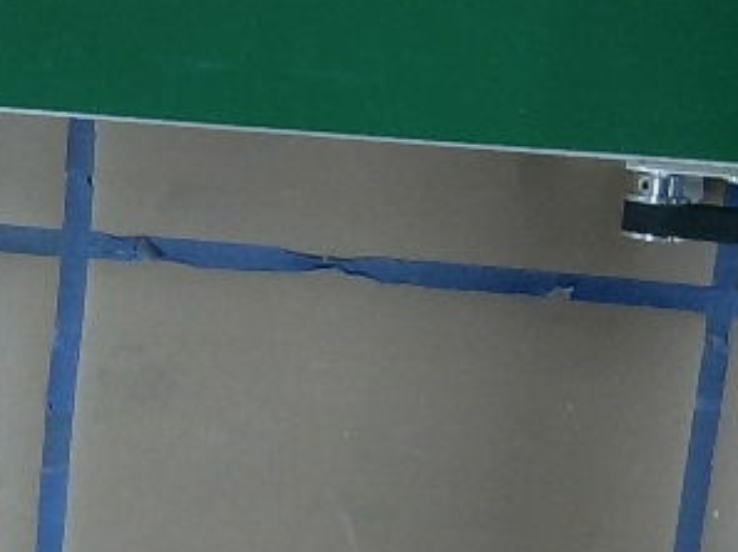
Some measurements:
- Need depth of the surface at <152, 456> from the camera. Answer in cm.
- 42.9 centimetres
- From where the camera stands, is the surface at <53, 501> or the surface at <619, 33> closer?
- the surface at <619, 33>
- distance from camera to the surface at <458, 319>? Answer in cm.
- 43.7 centimetres
- delta depth the surface at <234, 448> vs the surface at <170, 68>? Answer in cm.
- 9.9 centimetres
- Give me the range from the camera to the surface at <523, 167>. Answer in cm.
- 43.0 centimetres
- how far apart the surface at <523, 167> and the surface at <458, 319>
Answer in cm.
- 6.0 centimetres
- Calculate the distance from the surface at <152, 456> to the surface at <53, 501>. Answer in cm.
- 4.1 centimetres
